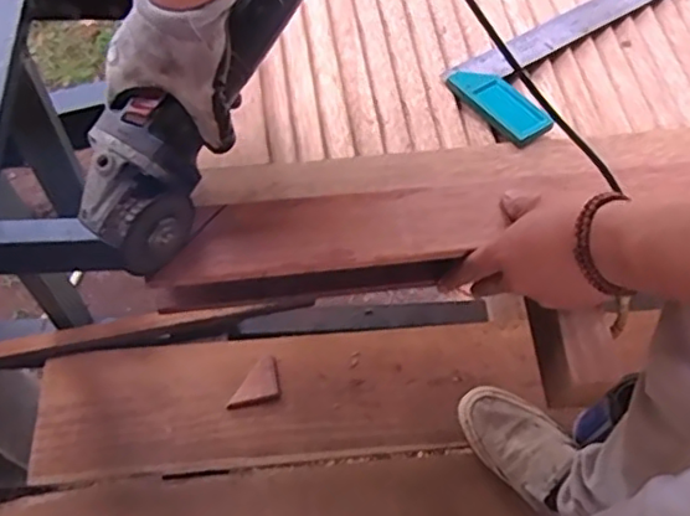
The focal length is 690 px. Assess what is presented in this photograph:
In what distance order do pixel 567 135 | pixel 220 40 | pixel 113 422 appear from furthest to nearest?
1. pixel 113 422
2. pixel 567 135
3. pixel 220 40

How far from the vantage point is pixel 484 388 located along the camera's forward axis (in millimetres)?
974

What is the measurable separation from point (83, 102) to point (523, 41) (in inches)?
51.01

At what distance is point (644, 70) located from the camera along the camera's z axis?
2.214ft

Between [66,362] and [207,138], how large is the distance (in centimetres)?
61.8

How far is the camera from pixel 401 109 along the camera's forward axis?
2.074 ft

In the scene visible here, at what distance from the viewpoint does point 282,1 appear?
514mm

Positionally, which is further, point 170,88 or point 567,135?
point 567,135

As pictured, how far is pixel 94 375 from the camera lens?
0.982 m

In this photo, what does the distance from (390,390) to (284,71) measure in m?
0.523

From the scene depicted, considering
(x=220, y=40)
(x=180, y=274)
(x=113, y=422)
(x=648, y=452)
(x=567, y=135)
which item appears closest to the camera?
(x=220, y=40)

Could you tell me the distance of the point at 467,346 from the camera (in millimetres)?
1042

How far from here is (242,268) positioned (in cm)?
51.8

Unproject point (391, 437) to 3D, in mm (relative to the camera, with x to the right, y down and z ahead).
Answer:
(65, 249, 964)

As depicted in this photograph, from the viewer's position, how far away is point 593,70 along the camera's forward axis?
2.210 feet

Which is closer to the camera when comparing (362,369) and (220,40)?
(220,40)

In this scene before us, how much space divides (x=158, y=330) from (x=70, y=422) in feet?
0.569

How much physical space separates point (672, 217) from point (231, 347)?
29.10 inches

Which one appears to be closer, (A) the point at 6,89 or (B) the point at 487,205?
(B) the point at 487,205

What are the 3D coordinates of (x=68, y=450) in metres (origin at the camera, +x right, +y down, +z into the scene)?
(-0.365, 0.255, 0.917)

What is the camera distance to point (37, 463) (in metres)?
0.901

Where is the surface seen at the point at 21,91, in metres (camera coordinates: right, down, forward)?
(-0.378, -0.195, 0.812)

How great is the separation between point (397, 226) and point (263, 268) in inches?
4.29
